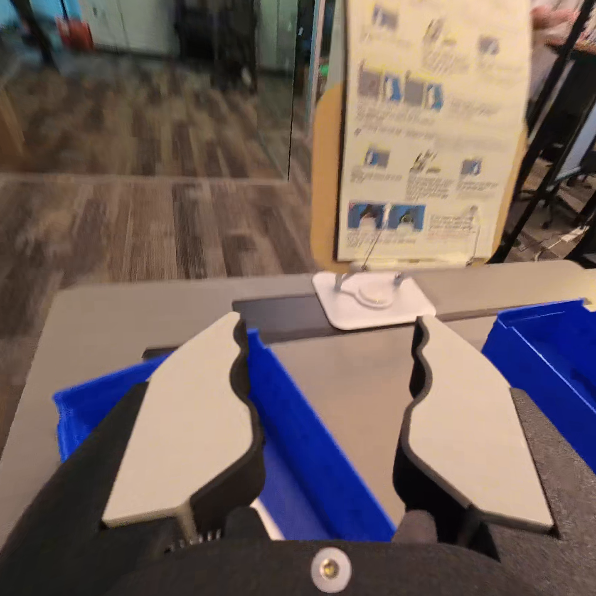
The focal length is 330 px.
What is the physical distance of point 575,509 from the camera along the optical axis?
0.052 meters

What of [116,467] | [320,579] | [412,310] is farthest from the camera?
[412,310]

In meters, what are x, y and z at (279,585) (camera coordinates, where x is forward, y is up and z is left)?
(0.044, -0.041, 0.003)

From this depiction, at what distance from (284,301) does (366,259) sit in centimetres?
19.9

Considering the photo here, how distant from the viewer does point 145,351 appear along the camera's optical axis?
0.520m

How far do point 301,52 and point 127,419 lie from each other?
5193mm

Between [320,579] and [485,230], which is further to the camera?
[485,230]

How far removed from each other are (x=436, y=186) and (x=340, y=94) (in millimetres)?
185

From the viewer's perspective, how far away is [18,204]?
2.258 meters

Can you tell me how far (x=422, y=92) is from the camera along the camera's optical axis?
0.457m

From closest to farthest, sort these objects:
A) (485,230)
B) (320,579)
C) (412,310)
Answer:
1. (320,579)
2. (485,230)
3. (412,310)

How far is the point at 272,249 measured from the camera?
2.134 meters

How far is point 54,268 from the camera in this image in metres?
1.815

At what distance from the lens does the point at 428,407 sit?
7.8 centimetres

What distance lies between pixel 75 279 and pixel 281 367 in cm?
172.7

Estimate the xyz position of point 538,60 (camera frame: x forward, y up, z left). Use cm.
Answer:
(231.2, 160.5, -165.1)

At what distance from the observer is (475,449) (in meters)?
0.066

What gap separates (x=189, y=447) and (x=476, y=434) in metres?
0.064

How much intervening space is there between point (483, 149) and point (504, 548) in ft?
1.888

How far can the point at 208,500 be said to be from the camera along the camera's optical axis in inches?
2.45

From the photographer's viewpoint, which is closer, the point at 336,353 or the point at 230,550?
the point at 230,550

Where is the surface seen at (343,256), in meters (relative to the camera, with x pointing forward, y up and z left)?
(0.495, 0.057, -0.070)

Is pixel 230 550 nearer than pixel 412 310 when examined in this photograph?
Yes
